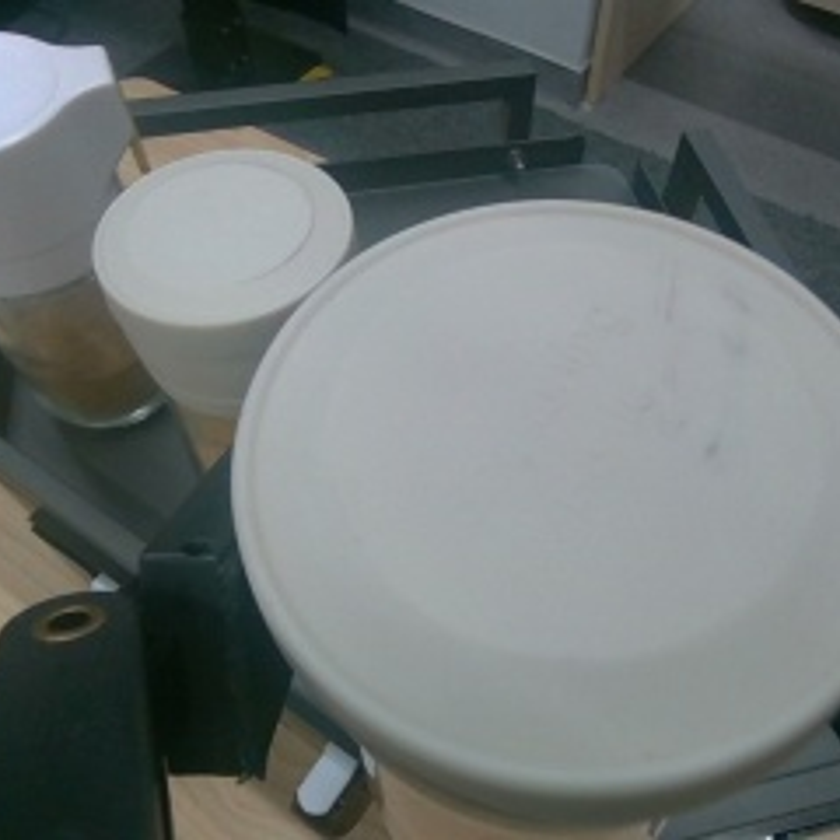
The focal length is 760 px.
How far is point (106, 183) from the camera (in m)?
0.20
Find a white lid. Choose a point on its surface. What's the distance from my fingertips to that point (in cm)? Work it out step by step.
Where the fingertips would meet: at (527, 465), depth ~ 11.2 cm
White lid: at (575, 477), depth ~ 7.0 cm
Forward = object depth - fingertip depth = 7.0 - 11.2 = -4.2 cm
Right of the fingertips ~ 0.1 cm
Down from the fingertips ~ -0.1 cm
Distance = sqrt(forward**2 + right**2 + down**2) = sqrt((-4.2)**2 + 0.1**2 + (-0.1)**2) = 4.2 cm
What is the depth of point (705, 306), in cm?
8.1
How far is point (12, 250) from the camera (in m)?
0.19
